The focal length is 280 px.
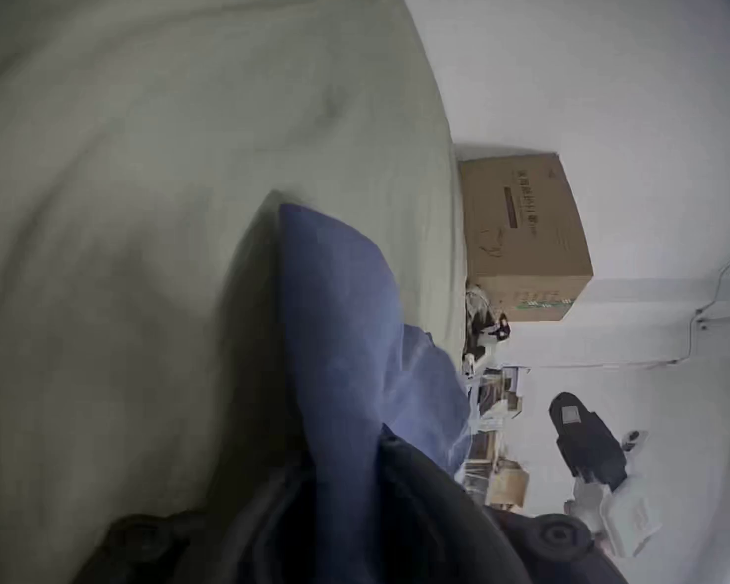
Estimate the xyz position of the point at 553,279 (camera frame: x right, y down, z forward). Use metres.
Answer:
(0.654, -0.052, 0.847)

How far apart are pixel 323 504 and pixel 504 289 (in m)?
1.04

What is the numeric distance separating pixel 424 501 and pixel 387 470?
0.060 feet

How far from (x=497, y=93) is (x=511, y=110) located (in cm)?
9.3

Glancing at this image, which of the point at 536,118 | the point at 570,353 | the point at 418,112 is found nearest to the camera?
the point at 418,112

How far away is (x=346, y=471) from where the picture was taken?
74 mm

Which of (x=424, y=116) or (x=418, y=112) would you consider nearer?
(x=418, y=112)

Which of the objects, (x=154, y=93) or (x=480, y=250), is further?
(x=480, y=250)

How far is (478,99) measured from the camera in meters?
0.84

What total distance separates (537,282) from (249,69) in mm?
1037

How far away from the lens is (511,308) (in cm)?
109.7

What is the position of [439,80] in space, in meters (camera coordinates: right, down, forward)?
(0.272, -0.749, 0.802)

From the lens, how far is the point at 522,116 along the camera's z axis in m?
0.85

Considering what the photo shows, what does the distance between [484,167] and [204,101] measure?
133.4 centimetres

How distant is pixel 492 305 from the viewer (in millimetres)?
1102

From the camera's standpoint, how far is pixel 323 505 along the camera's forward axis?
68 mm

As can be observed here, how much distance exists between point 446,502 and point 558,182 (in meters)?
1.35

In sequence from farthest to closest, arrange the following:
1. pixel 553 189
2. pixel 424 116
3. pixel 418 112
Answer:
pixel 553 189
pixel 424 116
pixel 418 112

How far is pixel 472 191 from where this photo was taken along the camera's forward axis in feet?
3.68

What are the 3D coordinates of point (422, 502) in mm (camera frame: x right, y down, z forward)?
(16, 54, 58)

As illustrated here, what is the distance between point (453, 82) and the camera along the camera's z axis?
80.0 centimetres

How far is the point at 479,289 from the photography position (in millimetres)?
971

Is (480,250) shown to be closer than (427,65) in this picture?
No
